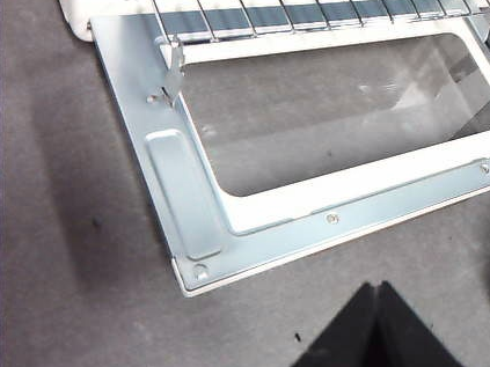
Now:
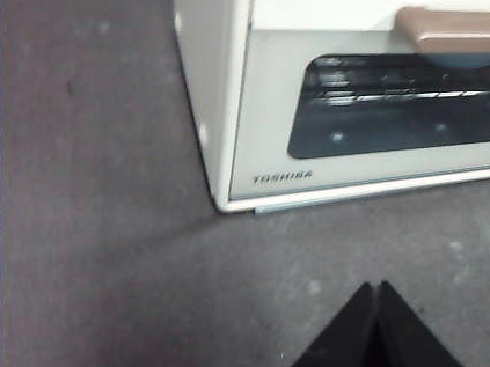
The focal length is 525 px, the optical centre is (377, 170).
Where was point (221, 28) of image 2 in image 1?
out of view
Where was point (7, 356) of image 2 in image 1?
out of view
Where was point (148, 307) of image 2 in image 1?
[7, 156]
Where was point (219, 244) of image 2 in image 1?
[88, 85]
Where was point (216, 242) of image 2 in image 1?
[83, 83]
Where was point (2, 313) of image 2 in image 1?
out of view
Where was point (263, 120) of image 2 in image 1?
out of view
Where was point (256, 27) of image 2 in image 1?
out of view
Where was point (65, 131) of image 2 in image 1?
out of view
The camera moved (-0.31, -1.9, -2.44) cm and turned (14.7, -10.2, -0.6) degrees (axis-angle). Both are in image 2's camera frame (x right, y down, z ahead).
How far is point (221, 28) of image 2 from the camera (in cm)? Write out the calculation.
Match in image 1: out of view, so can't triangulate
Depth ≈ 26.1 cm
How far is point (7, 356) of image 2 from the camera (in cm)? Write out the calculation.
Match in image 1: out of view, so can't triangulate
Depth ≈ 29.3 cm
